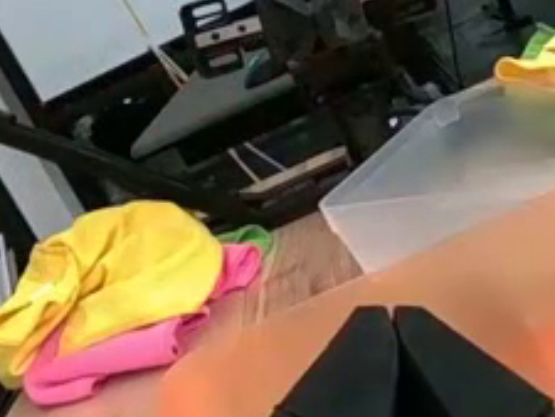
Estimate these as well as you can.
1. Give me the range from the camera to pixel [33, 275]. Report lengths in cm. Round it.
72 cm
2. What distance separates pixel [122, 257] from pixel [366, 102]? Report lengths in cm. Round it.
26 cm
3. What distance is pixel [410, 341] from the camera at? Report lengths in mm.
92 mm
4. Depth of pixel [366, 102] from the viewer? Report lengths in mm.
738 mm
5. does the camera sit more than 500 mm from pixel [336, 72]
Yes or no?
Yes
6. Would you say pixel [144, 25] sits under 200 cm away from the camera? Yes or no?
No
